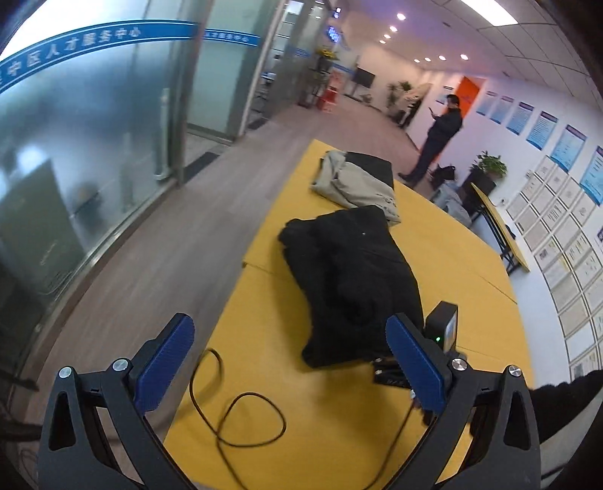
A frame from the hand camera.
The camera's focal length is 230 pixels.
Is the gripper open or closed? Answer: The gripper's jaws are wide open.
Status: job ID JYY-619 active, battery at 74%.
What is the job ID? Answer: The job ID is JYY-619.
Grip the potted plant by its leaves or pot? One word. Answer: Pot
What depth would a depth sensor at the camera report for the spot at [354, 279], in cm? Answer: 36.1 cm
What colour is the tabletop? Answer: Yellow-orange
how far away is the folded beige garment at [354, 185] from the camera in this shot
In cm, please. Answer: 61.3 cm
